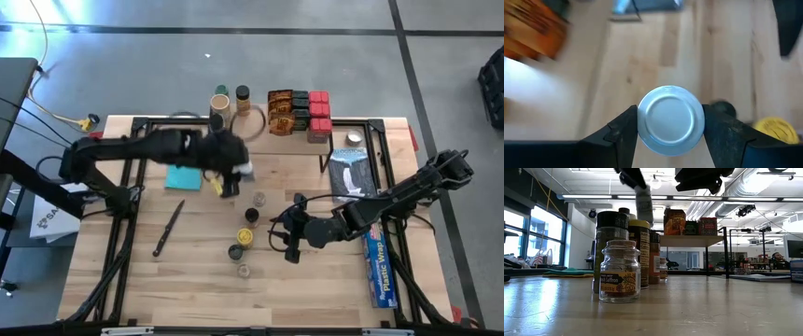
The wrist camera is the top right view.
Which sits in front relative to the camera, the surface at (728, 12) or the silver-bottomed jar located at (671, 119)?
silver-bottomed jar located at (671, 119)
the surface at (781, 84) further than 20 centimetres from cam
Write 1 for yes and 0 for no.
1
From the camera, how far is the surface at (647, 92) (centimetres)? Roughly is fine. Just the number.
36
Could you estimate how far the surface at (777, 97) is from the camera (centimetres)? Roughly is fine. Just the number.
31
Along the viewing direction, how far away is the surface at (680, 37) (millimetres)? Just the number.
392
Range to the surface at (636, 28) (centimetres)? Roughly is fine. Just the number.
42
